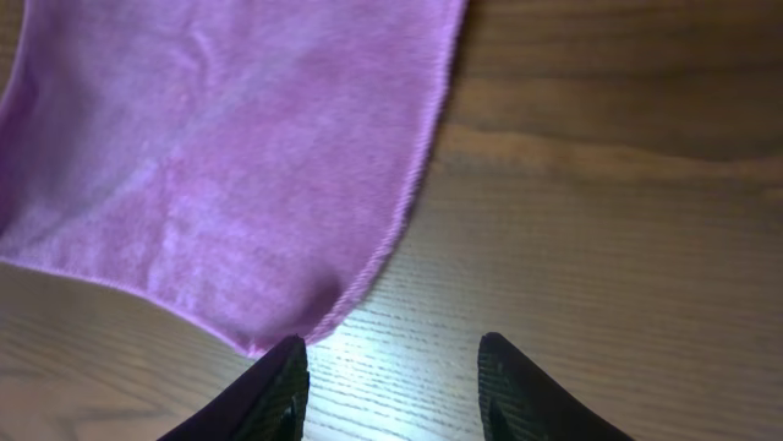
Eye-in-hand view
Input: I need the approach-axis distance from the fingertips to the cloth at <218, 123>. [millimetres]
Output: Around 167mm forward.
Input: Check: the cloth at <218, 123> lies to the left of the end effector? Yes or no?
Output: Yes
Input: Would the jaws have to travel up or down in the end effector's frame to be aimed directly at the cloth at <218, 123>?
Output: Go up.
